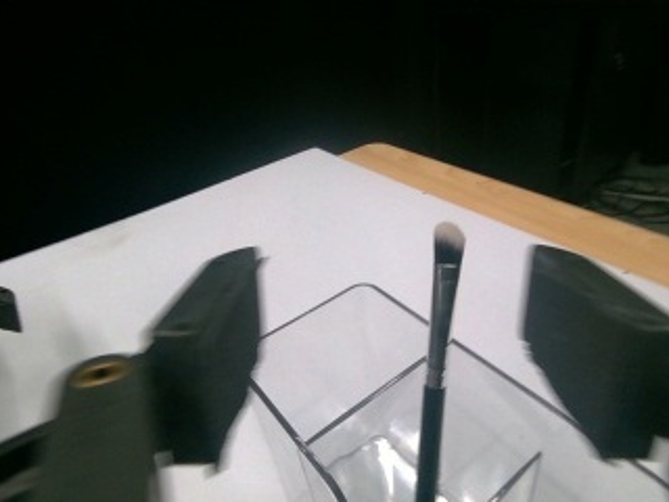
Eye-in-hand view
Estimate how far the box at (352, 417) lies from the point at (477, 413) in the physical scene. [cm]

4.8 centimetres

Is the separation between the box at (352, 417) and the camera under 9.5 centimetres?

No

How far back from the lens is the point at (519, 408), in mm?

139 millimetres

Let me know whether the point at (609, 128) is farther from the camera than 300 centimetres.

No

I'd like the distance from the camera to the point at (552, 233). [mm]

403 millimetres

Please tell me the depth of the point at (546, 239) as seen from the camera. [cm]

36.9 centimetres

